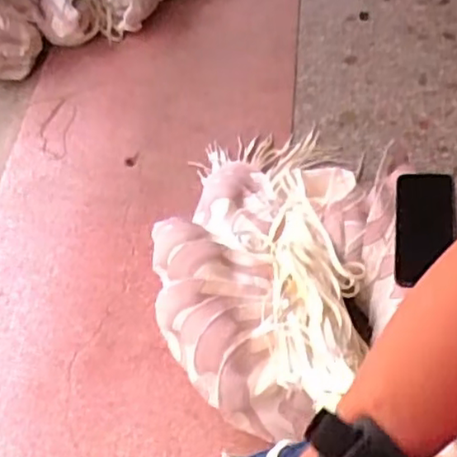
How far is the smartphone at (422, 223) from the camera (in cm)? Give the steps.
Edges: (414, 173), (413, 286)
Physical size parallel to the image plane ≈ 15.2 cm
Size in pixels = √((414 - 413)² + (286 - 173)²) = 113 px
Focal length ≈ 650 px
Distance from the camera = focal length × physical size / size in pixels = 650 × 15.2 / 113 = 87.4 cm
